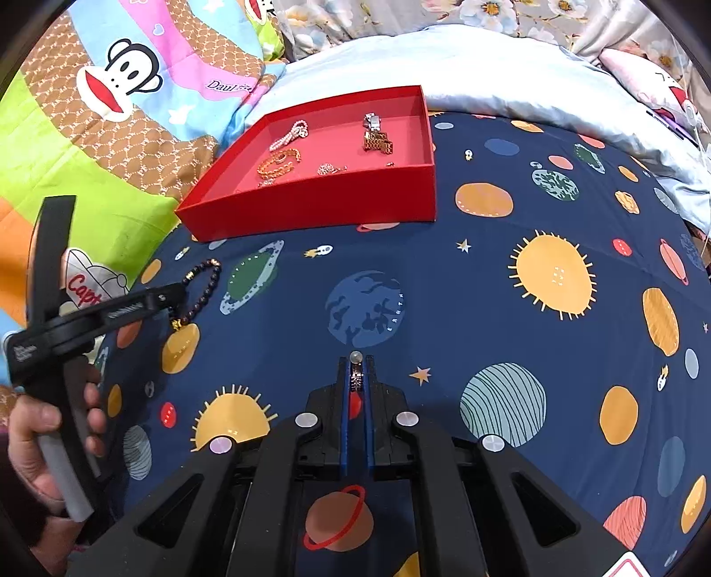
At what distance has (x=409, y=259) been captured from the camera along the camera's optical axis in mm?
186

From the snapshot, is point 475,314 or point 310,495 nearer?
point 310,495

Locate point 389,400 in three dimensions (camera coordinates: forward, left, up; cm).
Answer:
(8.6, -1.1, -3.4)

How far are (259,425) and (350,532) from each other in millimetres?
83

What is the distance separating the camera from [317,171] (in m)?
0.281

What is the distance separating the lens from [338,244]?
0.206m

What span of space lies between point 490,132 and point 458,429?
12.91 inches

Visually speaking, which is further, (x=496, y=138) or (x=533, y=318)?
(x=496, y=138)

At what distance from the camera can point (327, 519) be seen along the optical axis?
0.360 feet

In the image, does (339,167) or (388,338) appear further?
(339,167)

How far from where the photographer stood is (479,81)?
0.302m

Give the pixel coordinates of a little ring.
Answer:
(356, 377)

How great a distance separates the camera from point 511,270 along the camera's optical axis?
0.162 meters

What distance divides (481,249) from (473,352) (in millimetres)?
76

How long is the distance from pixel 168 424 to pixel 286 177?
0.916 ft

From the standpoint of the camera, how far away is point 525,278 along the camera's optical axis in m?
0.156

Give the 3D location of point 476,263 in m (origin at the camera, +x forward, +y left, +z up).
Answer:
(0.171, -0.080, 0.023)

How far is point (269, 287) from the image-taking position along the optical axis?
202mm
